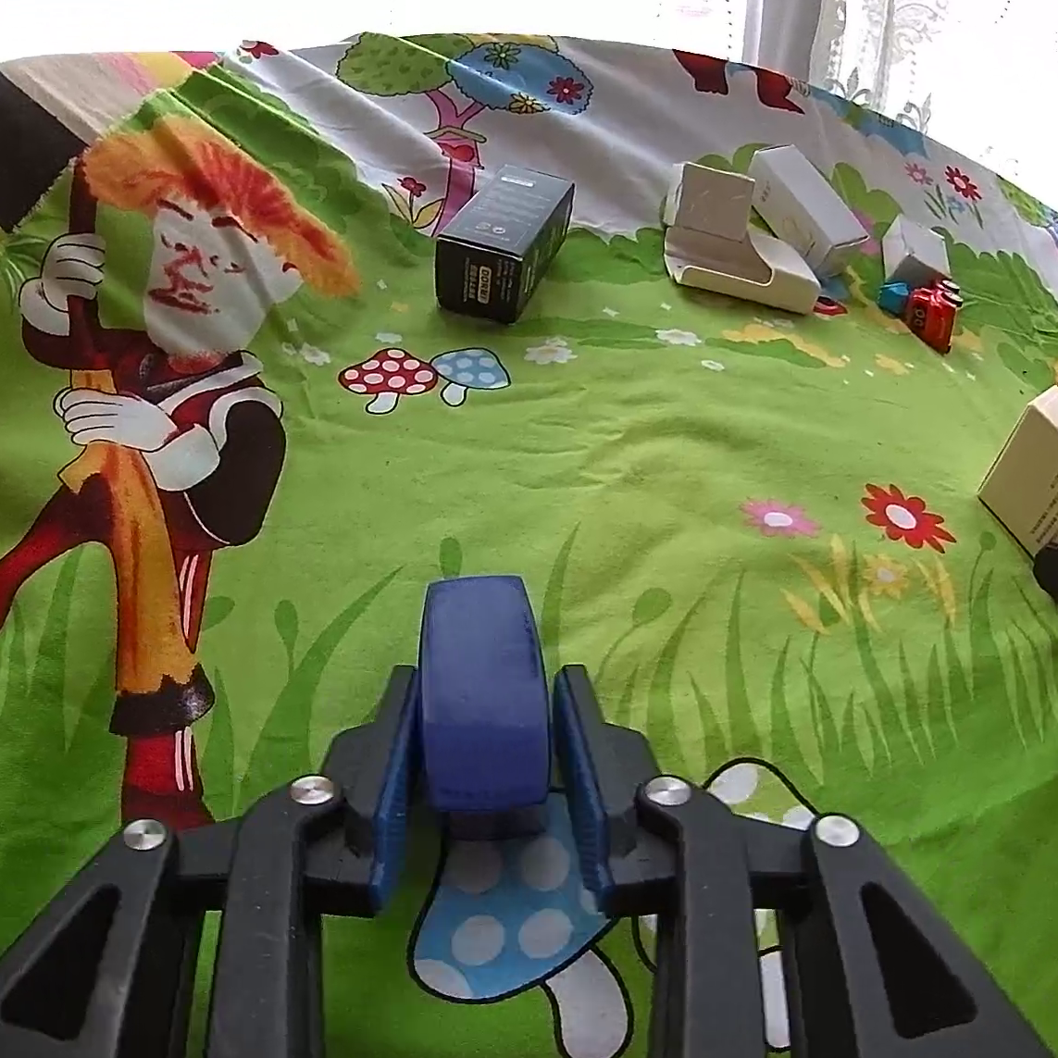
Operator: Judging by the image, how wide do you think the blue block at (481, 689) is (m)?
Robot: It's about 0.023 meters across.
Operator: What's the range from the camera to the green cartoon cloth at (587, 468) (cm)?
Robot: Approximately 17.8 centimeters.
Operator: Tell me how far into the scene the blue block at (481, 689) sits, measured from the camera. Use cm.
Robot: I'd estimate 10.1 centimeters.
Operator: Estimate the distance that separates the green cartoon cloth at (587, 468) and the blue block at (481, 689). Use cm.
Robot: About 9.6 centimeters apart.
